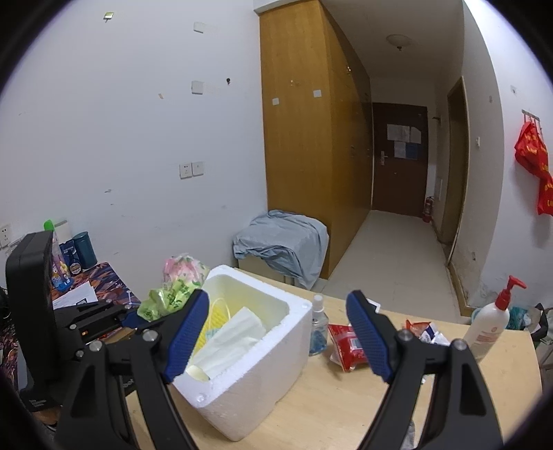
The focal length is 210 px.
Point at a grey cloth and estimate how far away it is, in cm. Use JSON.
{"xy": [283, 242], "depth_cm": 137.5}
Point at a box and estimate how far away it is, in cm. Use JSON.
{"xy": [249, 381], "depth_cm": 16.5}
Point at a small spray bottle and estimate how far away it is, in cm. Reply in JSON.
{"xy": [318, 325], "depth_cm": 31.4}
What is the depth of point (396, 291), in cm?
155.5
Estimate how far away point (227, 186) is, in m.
1.415
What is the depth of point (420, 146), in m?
2.829
